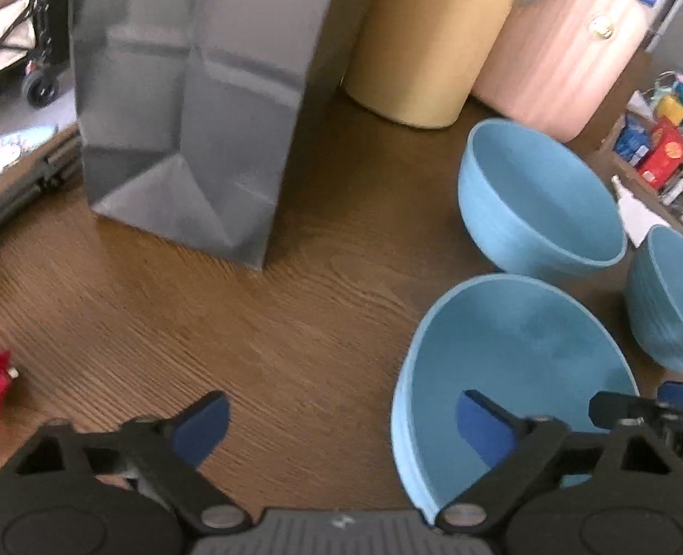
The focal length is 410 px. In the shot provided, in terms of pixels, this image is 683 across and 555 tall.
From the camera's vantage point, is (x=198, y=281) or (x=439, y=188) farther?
(x=439, y=188)

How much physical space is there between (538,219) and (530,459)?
0.322 meters

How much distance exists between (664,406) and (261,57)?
22.6 cm

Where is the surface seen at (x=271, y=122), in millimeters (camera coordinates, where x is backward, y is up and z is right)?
(-172, 68, -31)

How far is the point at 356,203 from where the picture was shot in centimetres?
31.6

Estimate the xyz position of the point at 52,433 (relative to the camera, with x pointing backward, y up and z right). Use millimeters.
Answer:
(-74, -36, -68)

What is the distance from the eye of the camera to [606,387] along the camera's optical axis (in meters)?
0.199

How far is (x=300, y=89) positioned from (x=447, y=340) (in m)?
0.138

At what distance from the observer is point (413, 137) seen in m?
0.392

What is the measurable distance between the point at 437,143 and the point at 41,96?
185.2 centimetres

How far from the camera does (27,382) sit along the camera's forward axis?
17.8cm

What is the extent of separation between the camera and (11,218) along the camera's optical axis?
0.230m

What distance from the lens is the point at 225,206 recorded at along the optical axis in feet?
0.730

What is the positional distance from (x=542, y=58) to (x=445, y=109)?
14.4cm

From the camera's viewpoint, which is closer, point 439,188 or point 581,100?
point 439,188

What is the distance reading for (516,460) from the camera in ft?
0.241

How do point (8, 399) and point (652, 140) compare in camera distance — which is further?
point (652, 140)

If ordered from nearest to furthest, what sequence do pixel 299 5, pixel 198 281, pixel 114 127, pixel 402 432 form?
pixel 299 5 < pixel 402 432 < pixel 114 127 < pixel 198 281

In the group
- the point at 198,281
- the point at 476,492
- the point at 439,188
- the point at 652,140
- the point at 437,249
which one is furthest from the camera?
the point at 652,140

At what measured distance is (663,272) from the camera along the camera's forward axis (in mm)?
334

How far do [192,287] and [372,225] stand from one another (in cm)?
13.8

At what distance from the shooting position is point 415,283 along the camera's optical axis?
0.284 meters

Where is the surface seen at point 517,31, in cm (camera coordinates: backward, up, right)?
(-37.7, 28.1, 19.8)
